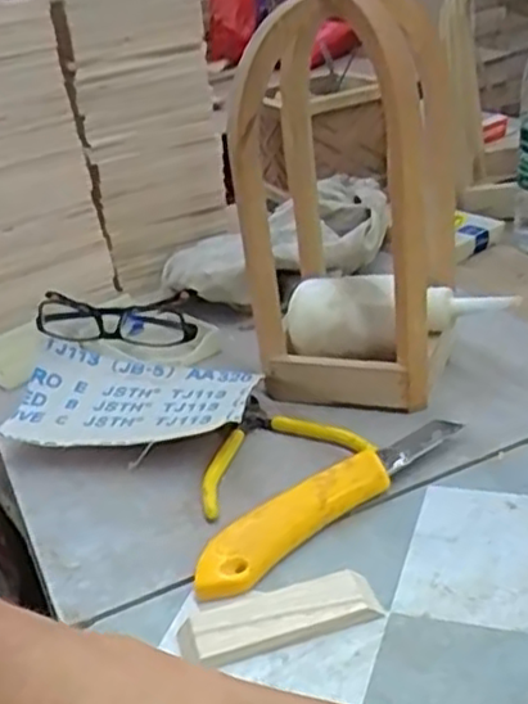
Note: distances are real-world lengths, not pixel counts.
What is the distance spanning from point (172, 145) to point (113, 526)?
1.453 feet

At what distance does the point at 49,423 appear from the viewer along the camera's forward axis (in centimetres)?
54.9

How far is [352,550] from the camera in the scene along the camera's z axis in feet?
1.415

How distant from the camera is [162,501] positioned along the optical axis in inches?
19.25

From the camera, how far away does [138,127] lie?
77.2cm

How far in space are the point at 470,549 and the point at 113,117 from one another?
53.2cm

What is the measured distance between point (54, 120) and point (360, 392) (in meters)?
0.396

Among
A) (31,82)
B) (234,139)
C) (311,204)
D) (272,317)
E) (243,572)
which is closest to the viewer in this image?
(243,572)

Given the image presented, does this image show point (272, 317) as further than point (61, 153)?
No

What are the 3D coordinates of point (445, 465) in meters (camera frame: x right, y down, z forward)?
(0.109, 0.069, 0.481)

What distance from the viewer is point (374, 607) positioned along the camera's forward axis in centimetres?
38.6

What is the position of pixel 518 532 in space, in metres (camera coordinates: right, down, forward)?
(0.136, 0.096, 0.423)

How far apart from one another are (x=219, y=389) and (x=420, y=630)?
0.232 m

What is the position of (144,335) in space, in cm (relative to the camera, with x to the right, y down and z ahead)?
(-9.8, -1.2, 67.1)

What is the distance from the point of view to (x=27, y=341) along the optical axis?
0.685 m

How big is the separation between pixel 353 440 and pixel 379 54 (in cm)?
22.2

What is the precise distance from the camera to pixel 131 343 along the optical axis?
0.651m

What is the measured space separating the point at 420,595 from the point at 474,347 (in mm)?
260

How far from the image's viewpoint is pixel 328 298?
565 millimetres

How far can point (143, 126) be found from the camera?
0.774 metres

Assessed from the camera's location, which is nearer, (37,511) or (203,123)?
(37,511)

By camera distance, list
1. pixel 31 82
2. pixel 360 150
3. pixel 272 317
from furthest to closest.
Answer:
pixel 360 150
pixel 31 82
pixel 272 317

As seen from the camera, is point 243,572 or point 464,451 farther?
point 464,451
